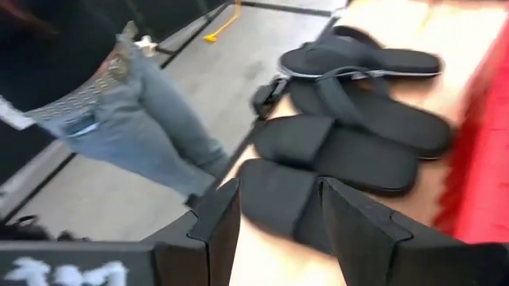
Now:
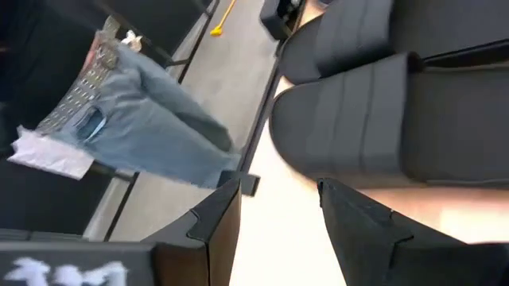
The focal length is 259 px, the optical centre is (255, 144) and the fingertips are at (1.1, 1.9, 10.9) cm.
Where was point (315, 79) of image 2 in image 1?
[271, 159]
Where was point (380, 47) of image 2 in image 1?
[308, 163]
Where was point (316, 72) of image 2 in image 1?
[273, 156]
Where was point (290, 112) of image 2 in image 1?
[251, 175]
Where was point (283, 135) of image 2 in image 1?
[243, 190]
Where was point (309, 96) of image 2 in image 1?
[265, 171]
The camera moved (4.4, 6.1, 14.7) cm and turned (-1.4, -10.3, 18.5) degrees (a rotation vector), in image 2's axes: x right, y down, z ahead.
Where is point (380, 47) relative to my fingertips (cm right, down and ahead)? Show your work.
In image 1: (308, 163)
Lens distortion: small
Without the rotation = (308, 163) rotated by (1.4, 10.3, -18.5) degrees = (361, 131)
Parallax in y = 131 − 47 = 84 px
Pixels from centre = 131 − 144 = -13 px
Depth = (focal length × move down − pixels from centre × move ahead) ÷ parallax = (259 × 6.1 − (-13) × 14.7) ÷ 84 = (1579.9 − (-191.1)) ÷ 84 = 1771 ÷ 84 = 21.1 cm
Right of the camera ≈ 10.3 cm
Down from the camera ≈ -8.1 cm
From the fingertips = (right, down, depth) − fingertips = (10.3, -8.1, 21.1) − (1.1, 1.9, 10.9) = (9.2, -10.0, 10.2) cm
Between the fingers? no
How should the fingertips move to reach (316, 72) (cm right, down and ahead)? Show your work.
In image 1: (273, 156)
Lens distortion: small
Without the rotation = (273, 156) rotated by (1.4, 10.3, -18.5) degrees = (322, 136)
Parallax in y = 136 − 72 = 64 px
Pixels from centre = 136 − 144 = -8 px
Depth = (focal length × move down − pixels from centre × move ahead) ÷ parallax = (259 × 6.1 − (-8) × 14.7) ÷ 64 = (1579.9 − (-117.6)) ÷ 64 = 1697.5 ÷ 64 = 26.5 cm
Right of the camera = (x − centre x) × depth ÷ focal length = (316 − 255) × 26.5 ÷ 259 = 6.2 cm
Down from the camera = (y − centre y) × depth ÷ focal length = (72 − 144) × 26.5 ÷ 259 = -7.4 cm
From the fingertips = (right, down, depth) − fingertips = (6.2, -7.4, 26.5) − (1.1, 1.9, 10.9) = (5.1, -9.3, 15.6) cm
Between the fingers? no
